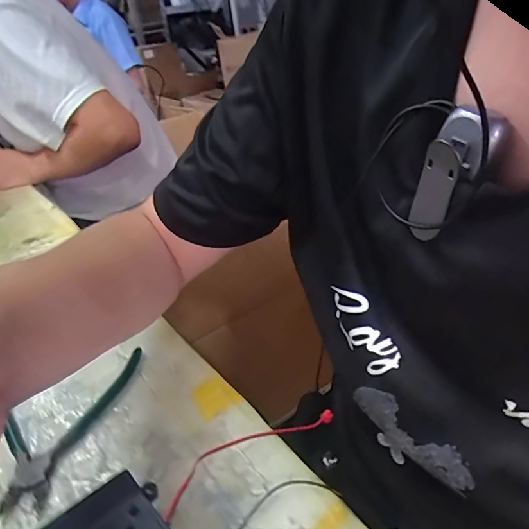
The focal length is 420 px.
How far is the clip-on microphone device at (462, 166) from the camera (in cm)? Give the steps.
Endpoints: (495, 112), (413, 235)
Physical span ≈ 6.2 cm
Span in pixels = sqrt((495 - 413)^2 + (235 - 112)^2) = 148 px
Depth = focal length * physical span / span in pixels = 420 * 6.2 / 148 = 17.6 cm
